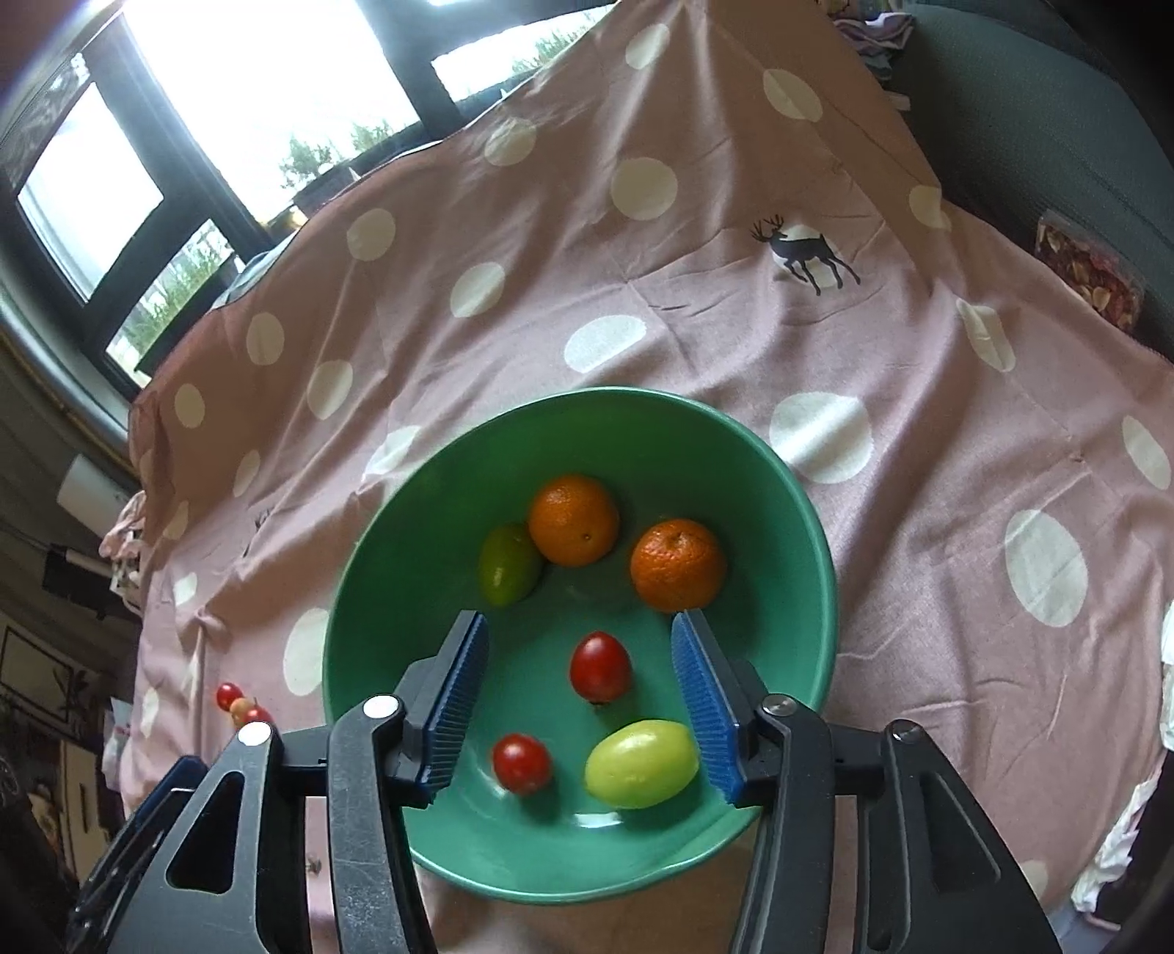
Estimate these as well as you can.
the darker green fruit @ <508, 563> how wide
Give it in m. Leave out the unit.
0.036

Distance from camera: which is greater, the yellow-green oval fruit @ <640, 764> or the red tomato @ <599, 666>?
red tomato

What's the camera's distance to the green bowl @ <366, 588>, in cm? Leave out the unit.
19.9

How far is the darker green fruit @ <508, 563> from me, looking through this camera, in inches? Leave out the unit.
9.0

